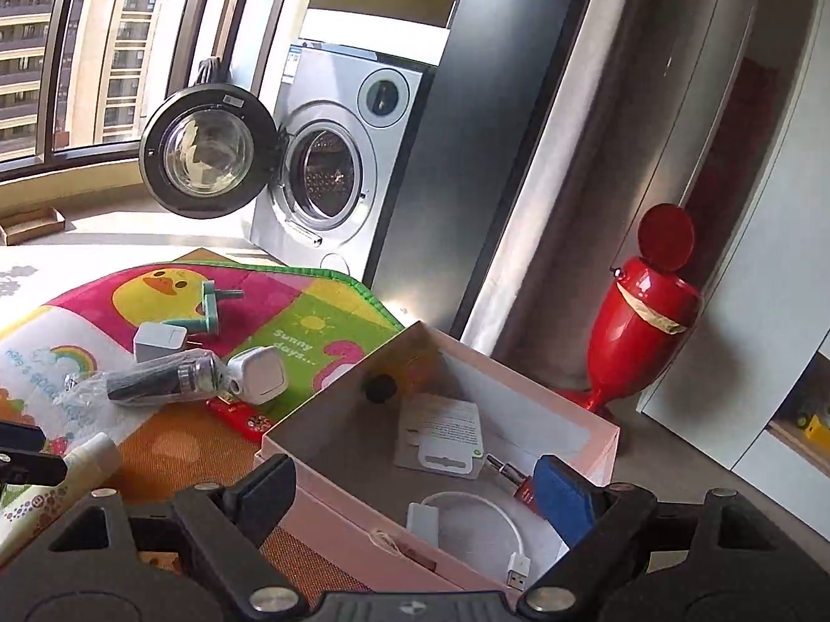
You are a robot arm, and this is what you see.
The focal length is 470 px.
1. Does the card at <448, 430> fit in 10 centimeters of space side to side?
Yes.
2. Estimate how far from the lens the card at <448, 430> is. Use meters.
0.364 meters.
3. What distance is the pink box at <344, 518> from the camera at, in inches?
9.4 inches.
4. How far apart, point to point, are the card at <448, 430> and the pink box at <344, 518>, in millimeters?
144 millimeters.
